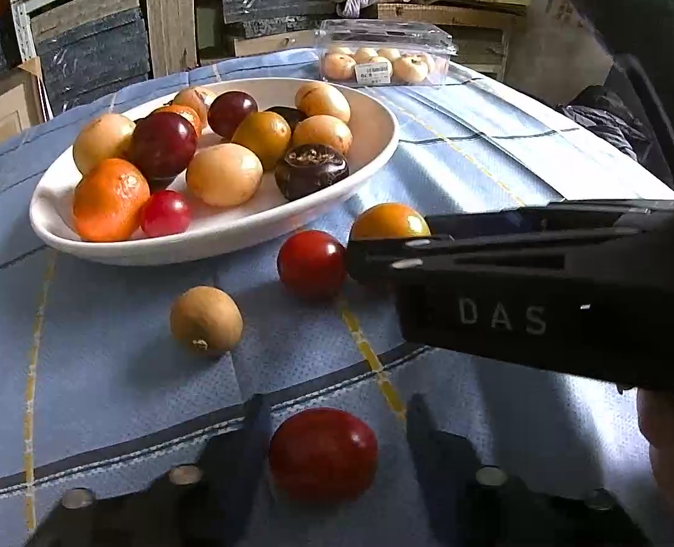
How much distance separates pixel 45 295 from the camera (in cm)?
17.2

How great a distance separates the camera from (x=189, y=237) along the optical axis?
144 millimetres

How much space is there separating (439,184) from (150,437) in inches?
8.61

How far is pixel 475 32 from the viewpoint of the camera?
1242 mm

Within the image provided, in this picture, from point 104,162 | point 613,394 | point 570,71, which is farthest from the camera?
point 570,71

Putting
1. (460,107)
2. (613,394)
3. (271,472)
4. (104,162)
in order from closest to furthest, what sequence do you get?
(271,472) < (613,394) < (104,162) < (460,107)

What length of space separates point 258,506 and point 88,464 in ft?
0.232

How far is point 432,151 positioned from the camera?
11.08 inches

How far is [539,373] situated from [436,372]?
0.149ft

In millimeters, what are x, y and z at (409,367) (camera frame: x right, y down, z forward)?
(29, 37, 145)

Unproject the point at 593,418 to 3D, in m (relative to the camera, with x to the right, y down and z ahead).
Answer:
(0.105, 0.057, 0.121)

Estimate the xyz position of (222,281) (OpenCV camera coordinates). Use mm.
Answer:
(-55, 3, 177)

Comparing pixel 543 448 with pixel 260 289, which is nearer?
pixel 543 448

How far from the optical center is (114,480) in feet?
0.347

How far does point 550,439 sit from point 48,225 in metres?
0.272

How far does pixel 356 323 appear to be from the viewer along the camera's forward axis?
16.1 centimetres

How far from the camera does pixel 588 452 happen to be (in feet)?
0.365

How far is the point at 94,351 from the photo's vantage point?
146 millimetres

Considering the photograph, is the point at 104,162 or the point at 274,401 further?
the point at 104,162

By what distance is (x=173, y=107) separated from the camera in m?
0.237

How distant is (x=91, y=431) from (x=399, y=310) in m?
0.129

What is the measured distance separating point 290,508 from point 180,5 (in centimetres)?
139.2

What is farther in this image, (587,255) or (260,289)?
(260,289)
